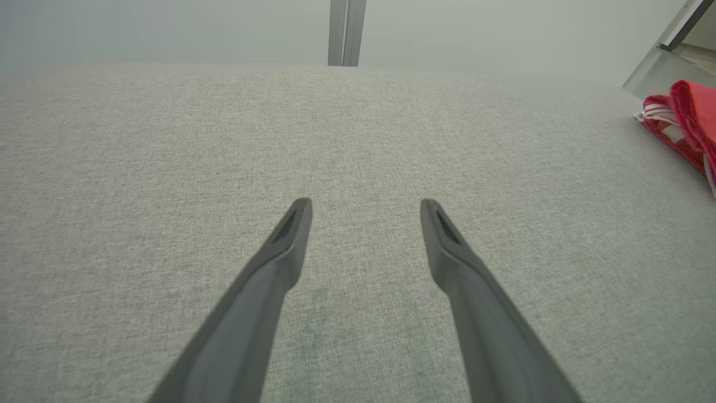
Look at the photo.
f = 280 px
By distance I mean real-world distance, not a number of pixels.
Any idea how far the spot at pixel (397,289) is from the spot at pixel (441,141)? Reply in plain English.
Answer: ~15.2 centimeters
Depth-wise, which is further back, the spot at pixel (293,95) or the spot at pixel (440,374)? Reply in plain English.
Answer: The spot at pixel (293,95) sits farther back.
Estimate the distance between the camera and the spot at pixel (407,263). Reply in plain English.
Answer: Roughly 16.4 centimeters from the viewpoint.
What's the distance to the spot at pixel (397,289) from the camera position? Reply in plain English.
Answer: 15.3 centimeters.
What depth would a depth sensor at the camera report for the spot at pixel (549,268)? Reply in plain English.
Answer: Approximately 17.7 centimeters.
